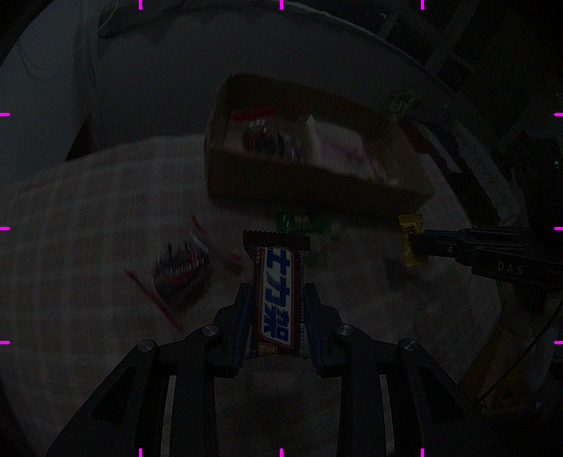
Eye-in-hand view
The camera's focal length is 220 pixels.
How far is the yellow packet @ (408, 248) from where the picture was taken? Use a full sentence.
Along the camera's viewing axis, the yellow packet @ (408, 248) is 16.8 centimeters out.
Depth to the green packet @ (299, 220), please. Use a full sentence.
The estimated depth of the green packet @ (299, 220) from the camera is 20.2 centimeters.
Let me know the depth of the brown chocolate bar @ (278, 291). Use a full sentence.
The brown chocolate bar @ (278, 291) lies at roughly 10.9 centimeters from the camera.
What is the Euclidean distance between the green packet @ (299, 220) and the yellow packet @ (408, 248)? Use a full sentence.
The Euclidean distance from the green packet @ (299, 220) to the yellow packet @ (408, 248) measures 10.5 centimeters.
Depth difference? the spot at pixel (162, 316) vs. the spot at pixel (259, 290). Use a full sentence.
Along the optical axis, the spot at pixel (162, 316) is offset behind the spot at pixel (259, 290) by 2.9 centimeters.
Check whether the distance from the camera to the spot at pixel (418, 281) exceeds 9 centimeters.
yes
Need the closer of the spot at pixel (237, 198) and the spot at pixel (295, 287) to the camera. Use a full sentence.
Comparing how far the spot at pixel (237, 198) and the spot at pixel (295, 287) are from the camera, the nearer is the spot at pixel (295, 287).
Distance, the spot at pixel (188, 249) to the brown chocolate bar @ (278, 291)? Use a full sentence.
Between the spot at pixel (188, 249) and the brown chocolate bar @ (278, 291), the distance is 7.1 centimeters.
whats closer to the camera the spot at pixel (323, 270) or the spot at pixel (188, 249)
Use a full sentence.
Of the spot at pixel (323, 270) and the spot at pixel (188, 249), the one in front from the camera's view is the spot at pixel (188, 249).
